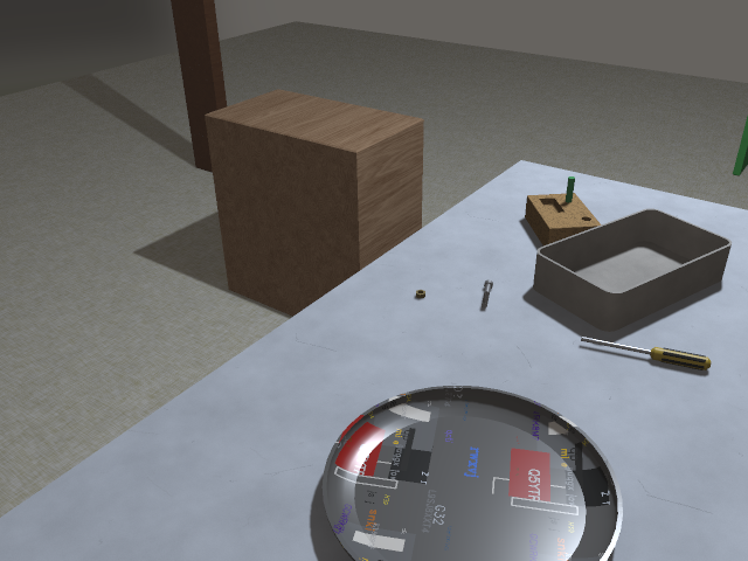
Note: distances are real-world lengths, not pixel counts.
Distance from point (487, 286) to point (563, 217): 16 cm
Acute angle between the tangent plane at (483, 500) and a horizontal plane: 0°
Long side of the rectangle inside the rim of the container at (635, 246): 18 cm
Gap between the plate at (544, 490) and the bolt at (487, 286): 15 cm
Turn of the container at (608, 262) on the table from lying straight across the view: 33°
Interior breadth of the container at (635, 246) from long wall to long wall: 10 cm
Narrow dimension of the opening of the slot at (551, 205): 2 cm
